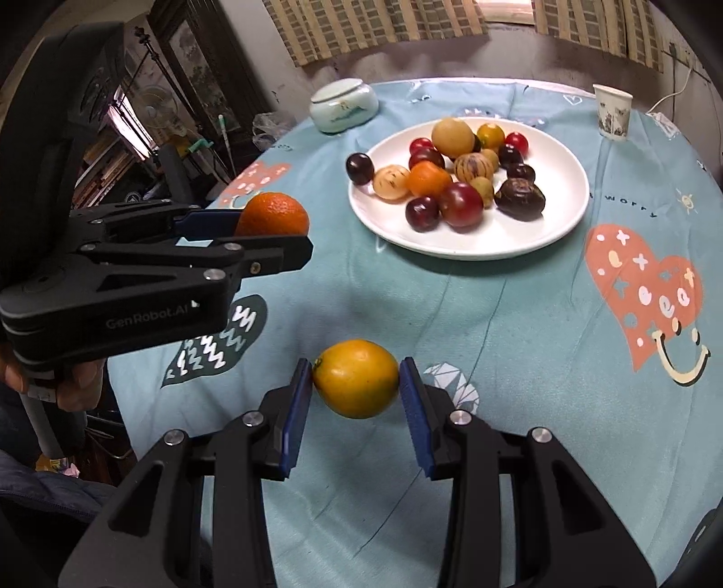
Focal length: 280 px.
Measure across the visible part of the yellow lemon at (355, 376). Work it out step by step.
Real size ~ 3.6 cm
Endpoints: (355, 339), (355, 419)
Apparent size = 419 - 339 = 80 px
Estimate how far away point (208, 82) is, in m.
1.088
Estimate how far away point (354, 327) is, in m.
0.222
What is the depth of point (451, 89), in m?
0.441
